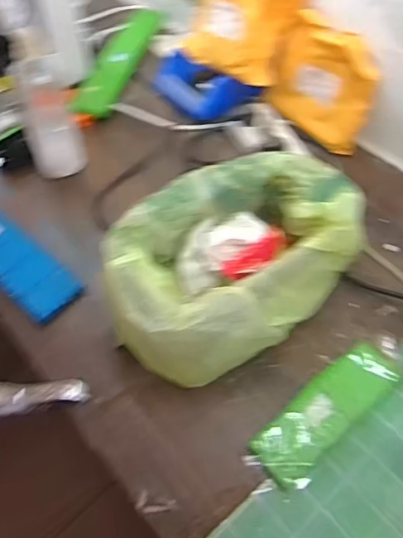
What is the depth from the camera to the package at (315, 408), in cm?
54.1
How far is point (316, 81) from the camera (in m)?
0.750
